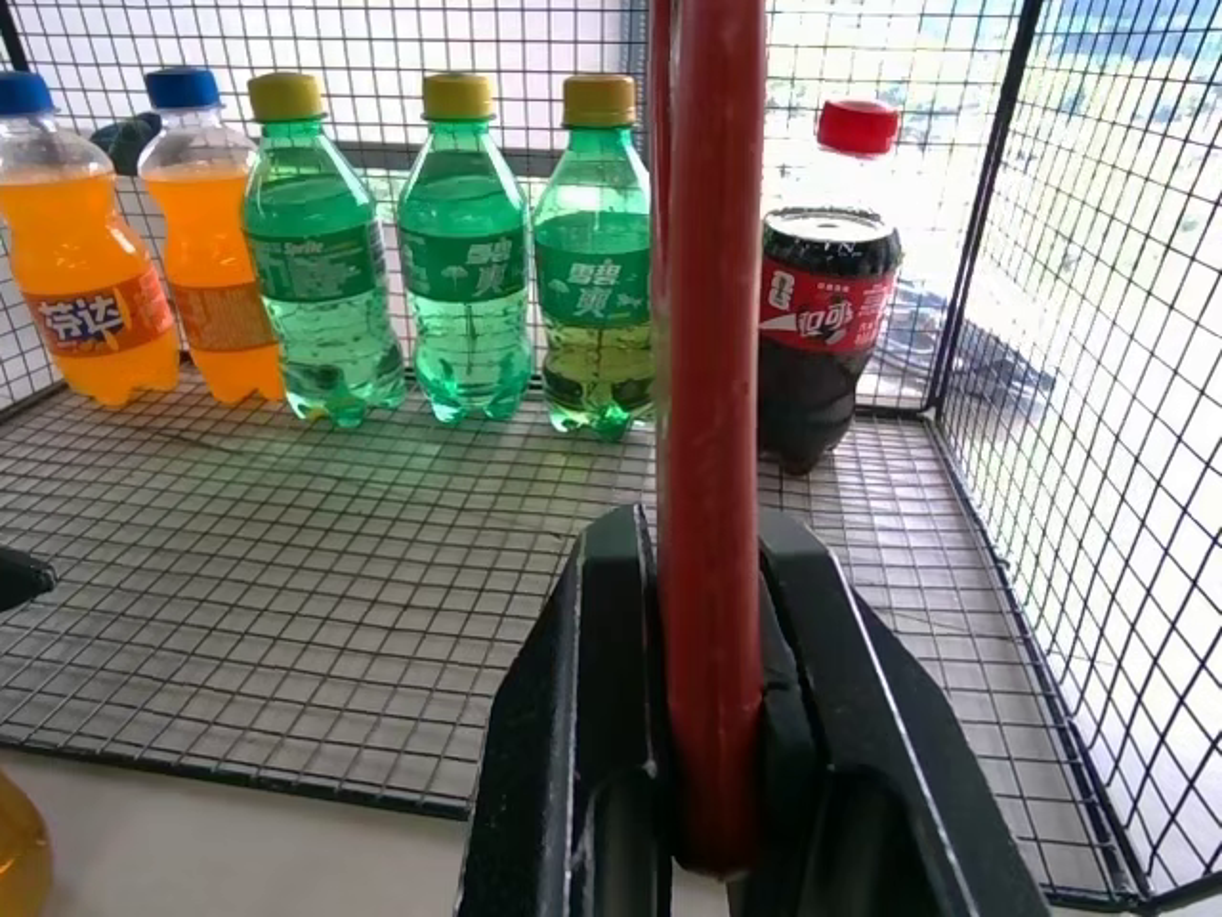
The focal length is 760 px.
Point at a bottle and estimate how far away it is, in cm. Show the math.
Location: (312, 228)
Edges: (273, 72), (360, 421)
Apparent span = sqrt((360 - 273)^2 + (421 - 72)^2) = 360 px
Real span ≈ 16.5 cm
Distance from the camera = focal length * real span / apparent span = 760 * 16.5 / 360 = 34.8 cm
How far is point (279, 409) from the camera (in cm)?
41.5
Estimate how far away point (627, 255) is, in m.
0.335
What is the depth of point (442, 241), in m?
0.346
